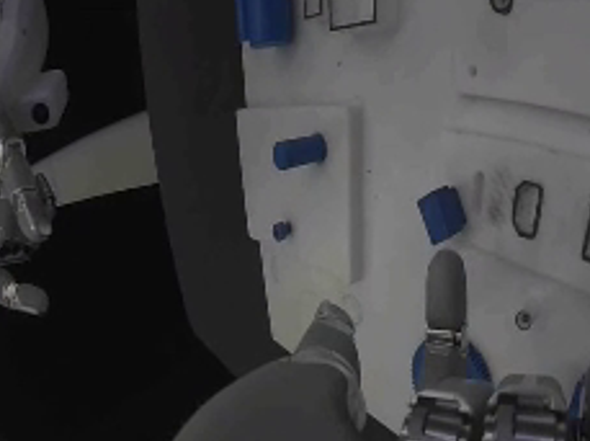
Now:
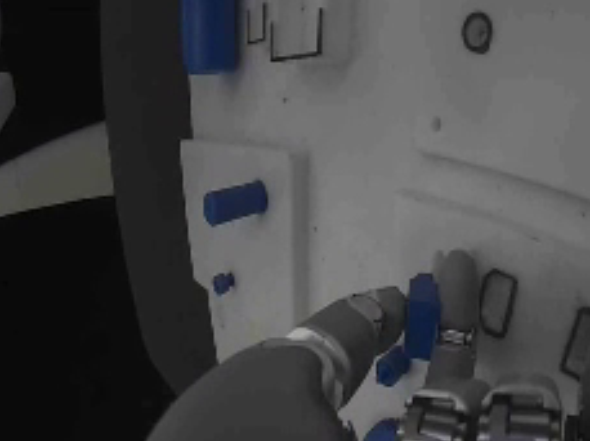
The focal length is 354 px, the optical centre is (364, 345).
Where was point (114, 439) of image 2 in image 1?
[153, 423]
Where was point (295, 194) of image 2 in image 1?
[351, 141]
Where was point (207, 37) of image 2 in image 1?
[265, 15]
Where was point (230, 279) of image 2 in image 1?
[288, 227]
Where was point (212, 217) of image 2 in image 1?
[281, 163]
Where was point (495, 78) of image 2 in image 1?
[518, 31]
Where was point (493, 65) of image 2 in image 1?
[515, 22]
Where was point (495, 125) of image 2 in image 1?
[519, 67]
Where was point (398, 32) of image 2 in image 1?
[437, 2]
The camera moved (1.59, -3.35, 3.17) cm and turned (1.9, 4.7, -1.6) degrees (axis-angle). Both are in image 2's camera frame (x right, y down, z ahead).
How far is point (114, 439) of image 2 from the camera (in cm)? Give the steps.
Match in image 1: (153, 423)
Lens distortion: too large to triangulate
Depth ≈ 144.5 cm
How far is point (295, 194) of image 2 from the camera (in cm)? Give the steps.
Match in image 1: (351, 141)
Lens distortion: too large to triangulate
Depth ≈ 19.2 cm
